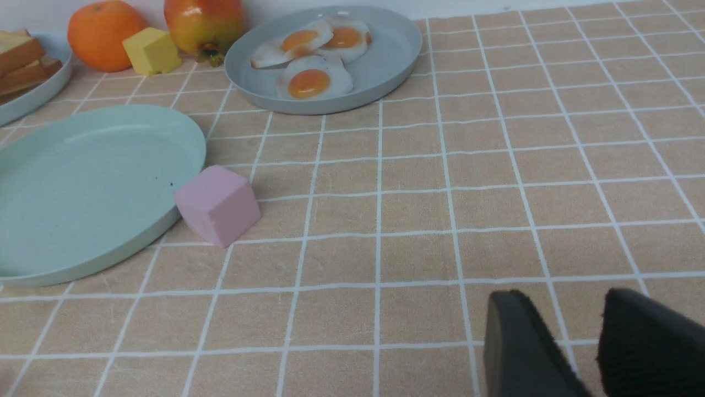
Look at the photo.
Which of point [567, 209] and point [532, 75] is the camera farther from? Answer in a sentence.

Measured from the camera, the farther of point [567, 209] and point [532, 75] is point [532, 75].

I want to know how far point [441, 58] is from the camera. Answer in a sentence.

The distance from the camera to point [441, 58] is 18.8 inches.

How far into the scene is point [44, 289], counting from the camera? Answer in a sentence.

The range from the camera to point [44, 289] is 12.5 inches.

